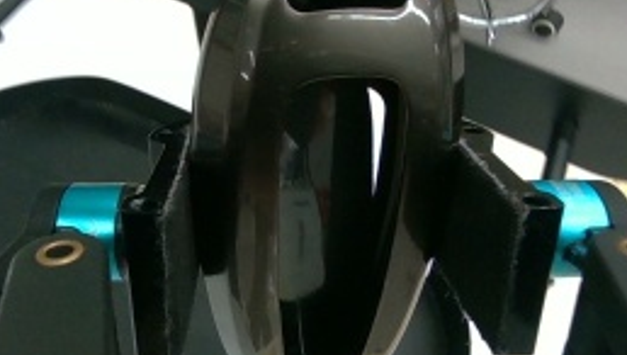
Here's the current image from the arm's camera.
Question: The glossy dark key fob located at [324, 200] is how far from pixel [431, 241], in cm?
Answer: 2.0 cm

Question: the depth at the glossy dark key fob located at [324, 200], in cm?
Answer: 8.9 cm

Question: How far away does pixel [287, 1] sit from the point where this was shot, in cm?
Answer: 7.4 cm

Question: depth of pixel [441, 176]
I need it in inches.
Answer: 3.5 in

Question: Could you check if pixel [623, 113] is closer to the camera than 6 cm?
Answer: no

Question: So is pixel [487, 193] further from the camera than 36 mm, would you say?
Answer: yes

